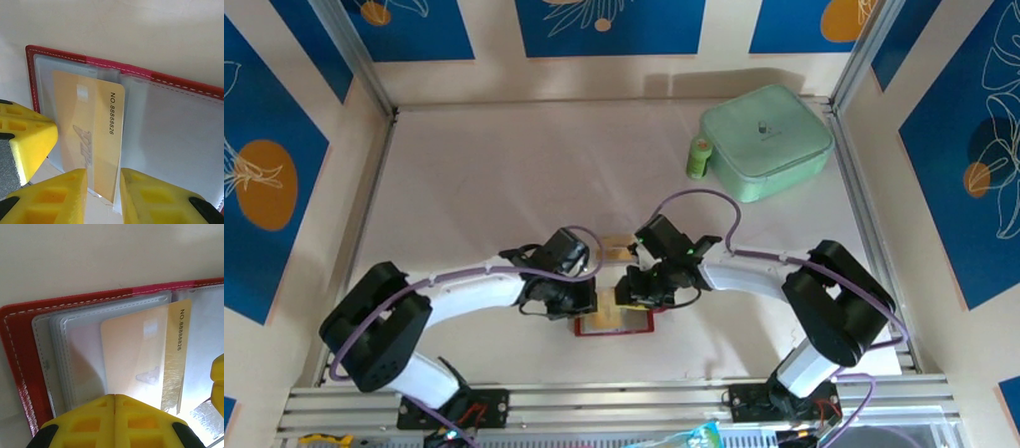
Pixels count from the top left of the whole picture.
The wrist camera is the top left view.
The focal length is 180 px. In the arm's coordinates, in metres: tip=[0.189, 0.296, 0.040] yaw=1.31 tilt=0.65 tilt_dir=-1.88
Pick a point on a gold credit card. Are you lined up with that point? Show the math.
Gold credit card: at (87, 117)
Where the gripper would land if lowered vertically: (126, 156)
Offset right in the image ≈ -0.025 m
Offset up in the image ≈ 0.019 m
Image right, in the arm's axes = (cos(yaw), sin(yaw)) = (cos(1.31), sin(1.31)) = (0.258, 0.966)
Image up, in the arm's axes = (-sin(yaw), cos(yaw)) = (-0.966, 0.258)
Move = offset right * image right + offset up * image up = -0.025 * (0.258, 0.966) + 0.019 * (-0.966, 0.258) = (-0.025, -0.019) m
Goal = tip + move = (0.189, 0.296) + (-0.025, -0.019) = (0.164, 0.277) m
Distance to move = sqrt((-0.025)^2 + (-0.019)^2) = 0.031 m
Lined up (within 0.02 m)? 0.031 >= 0.02, so no
